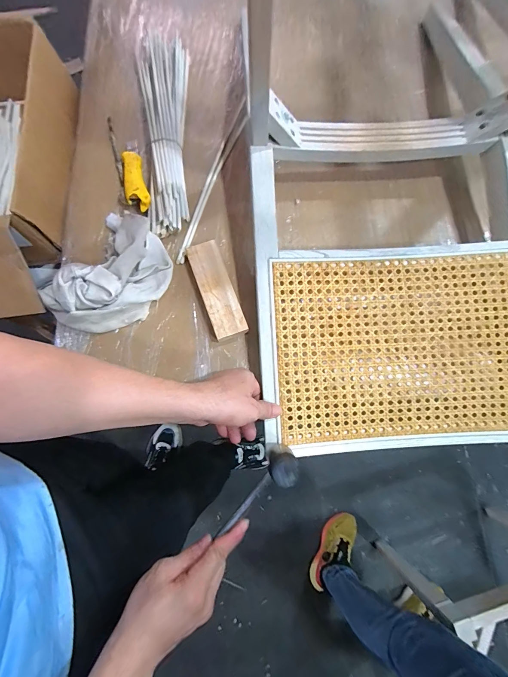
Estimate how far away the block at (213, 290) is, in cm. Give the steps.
Edges: (199, 243), (233, 336)
Physical span parallel to the image plane ≈ 16.0 cm
Span in the image = √((233 − 199)² + (336 − 243)²) = 99 px
Focal length ≈ 310 px
Depth = focal length × physical span / span in the image = 310 × 16.0 / 99 = 50.1 cm
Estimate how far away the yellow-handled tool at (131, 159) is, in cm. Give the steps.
Edges: (109, 116), (127, 205)
Physical span parallel to the image plane ≈ 16.2 cm
Span in the image = √((127 − 109)² + (205 − 116)²) = 91 px
Depth = focal length × physical span / span in the image = 310 × 16.2 / 91 = 55.2 cm
